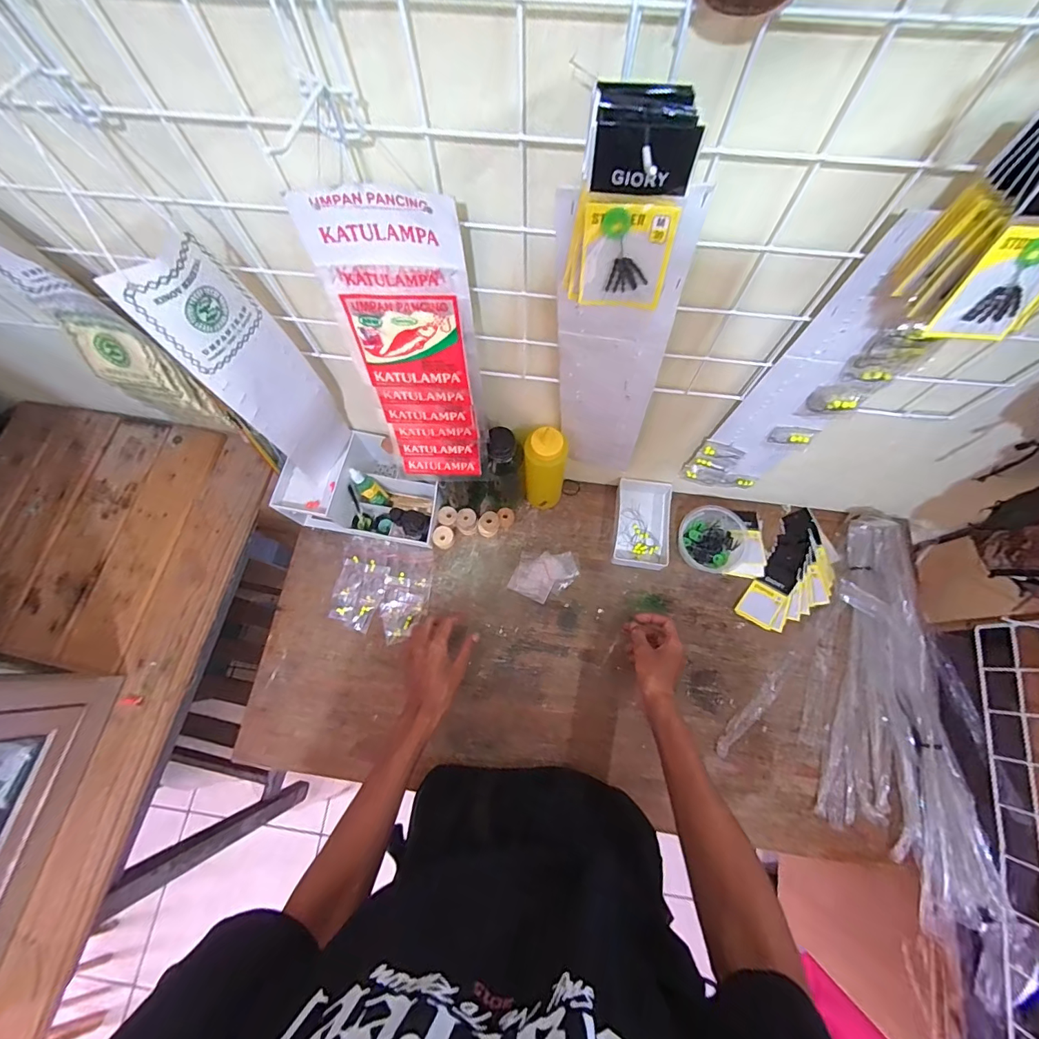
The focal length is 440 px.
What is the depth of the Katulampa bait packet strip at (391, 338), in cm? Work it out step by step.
Edge pixels: (369, 185), (413, 475)
Actual span ≈ 29.8 cm
Span in the image = √((413 − 369)² + (475 − 185)²) = 293 px
Distance from the camera = focal length × actual span ÷ span in the image = 440 × 29.8 ÷ 293 = 44.8 cm
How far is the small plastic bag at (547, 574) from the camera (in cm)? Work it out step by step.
Edge pixels: (510, 577), (577, 577)
Actual span ≈ 10.7 cm
Span in the image = 577 − 510 = 67 px
Distance from the camera = focal length × actual span ÷ span in the image = 440 × 10.7 ÷ 67 = 70.3 cm
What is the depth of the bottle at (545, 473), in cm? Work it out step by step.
Edge pixels: (545, 426), (545, 509)
Actual span ≈ 12.4 cm
Span in the image = 509 − 426 = 83 px
Distance from the camera = focal length × actual span ÷ span in the image = 440 × 12.4 ÷ 83 = 65.7 cm
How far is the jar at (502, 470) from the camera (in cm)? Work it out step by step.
Edge pixels: (503, 426), (501, 505)
Actual span ≈ 11.8 cm
Span in the image = √((503 − 501)² + (505 − 426)²) = 79 px
Distance from the camera = focal length × actual span ÷ span in the image = 440 × 11.8 ÷ 79 = 65.7 cm
